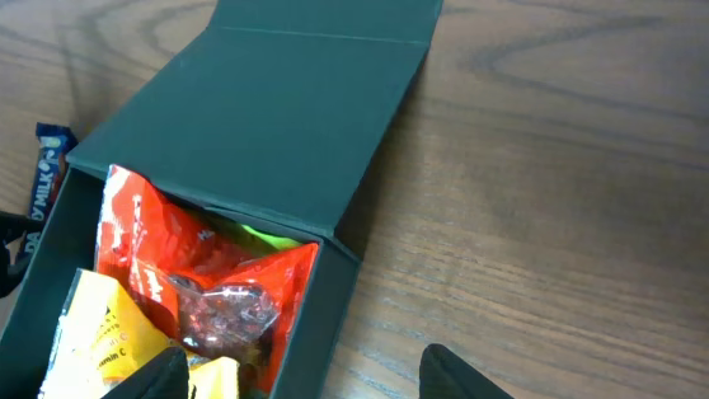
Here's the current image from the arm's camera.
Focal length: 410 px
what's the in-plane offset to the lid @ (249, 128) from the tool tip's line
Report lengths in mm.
left by 33 and up by 17

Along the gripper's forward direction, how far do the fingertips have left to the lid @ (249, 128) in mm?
199

